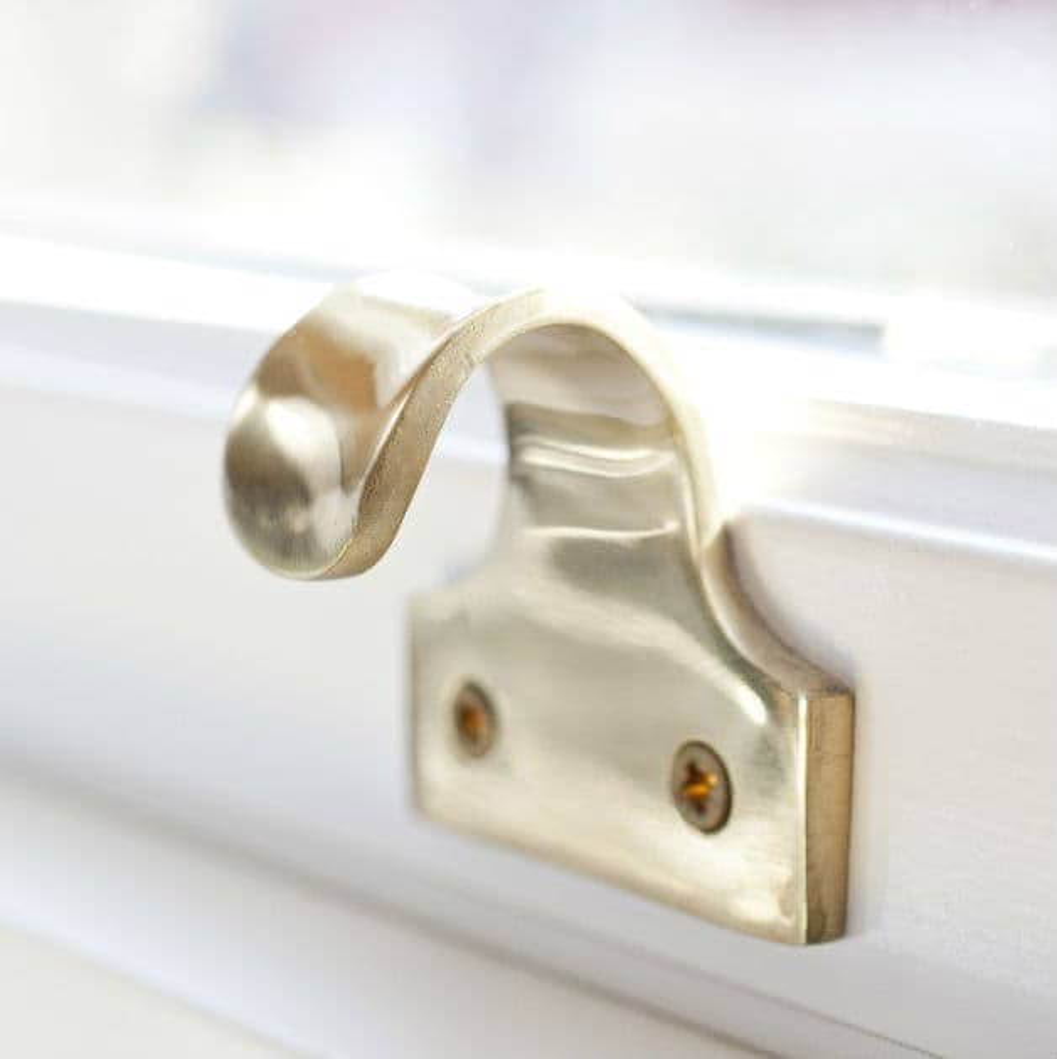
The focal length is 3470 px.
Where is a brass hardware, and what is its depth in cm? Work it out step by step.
Position in the image: (564, 598)
Opposite edges: (327, 300), (832, 936)
Span in the image = √((832 − 327)² + (936 − 300)²) = 812 px
Physical span ≈ 5.7 cm
Depth = focal length × physical span ÷ span in the image = 3470 × 5.7 ÷ 812 = 24.4 cm
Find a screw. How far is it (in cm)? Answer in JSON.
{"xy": [701, 787], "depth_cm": 24.4}
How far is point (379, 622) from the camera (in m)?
0.275
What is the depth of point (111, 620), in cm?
30.4
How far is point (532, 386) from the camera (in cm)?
24.4
